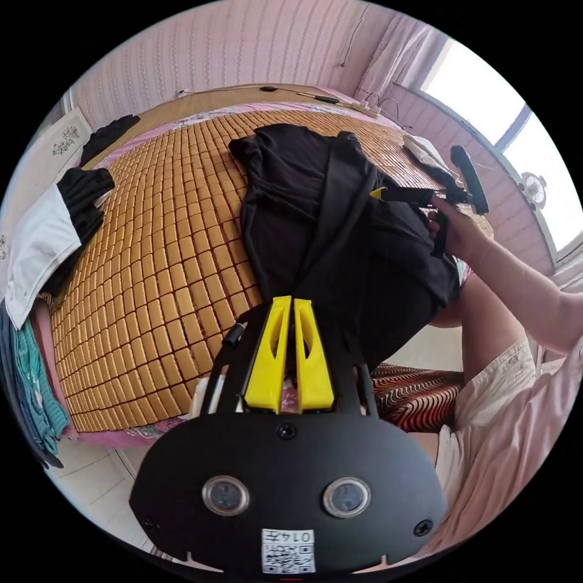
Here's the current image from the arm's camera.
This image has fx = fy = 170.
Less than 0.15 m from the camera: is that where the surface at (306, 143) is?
no
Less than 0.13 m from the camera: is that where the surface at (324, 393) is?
yes
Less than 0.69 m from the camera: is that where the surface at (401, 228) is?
yes
